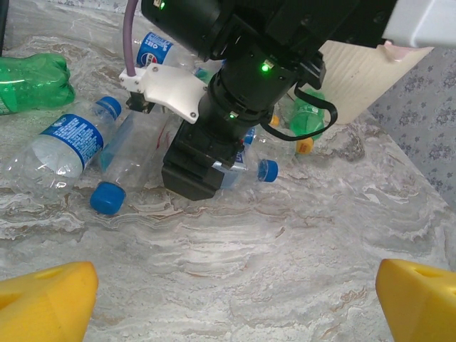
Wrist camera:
Is the gripper to the left of the green bottle at pixel (33,82) in the image? Reply YES or NO.
Answer:
NO.
What's the approach distance from the fingertips to the green bottle at pixel (33,82)? [cm] Roughly is fine.
Answer:
25
In the wrist camera, up or down from the end effector centerline, how far is the green bottle at pixel (33,82)? [cm] Roughly is fine. Positive means down.
Answer:
-3
